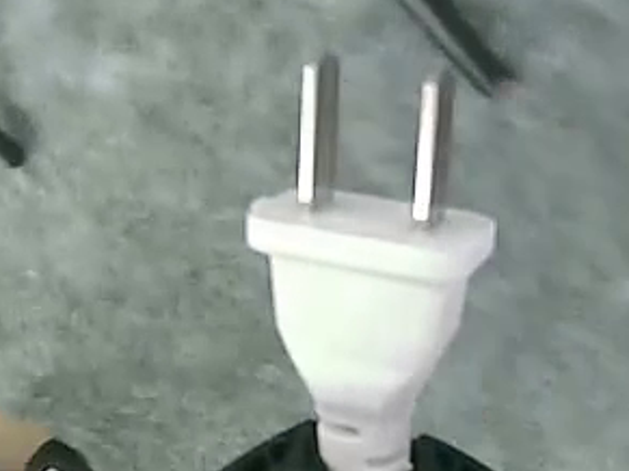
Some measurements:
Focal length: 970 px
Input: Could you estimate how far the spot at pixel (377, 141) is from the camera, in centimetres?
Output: ~17.0 cm
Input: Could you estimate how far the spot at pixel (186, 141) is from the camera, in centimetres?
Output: ~18.2 cm
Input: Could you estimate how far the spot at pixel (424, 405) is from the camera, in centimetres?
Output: ~19.3 cm
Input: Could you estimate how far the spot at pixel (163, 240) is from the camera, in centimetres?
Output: ~19.3 cm
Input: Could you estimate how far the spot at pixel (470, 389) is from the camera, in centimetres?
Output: ~18.8 cm
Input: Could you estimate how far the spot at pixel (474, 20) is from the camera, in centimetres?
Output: ~15.5 cm
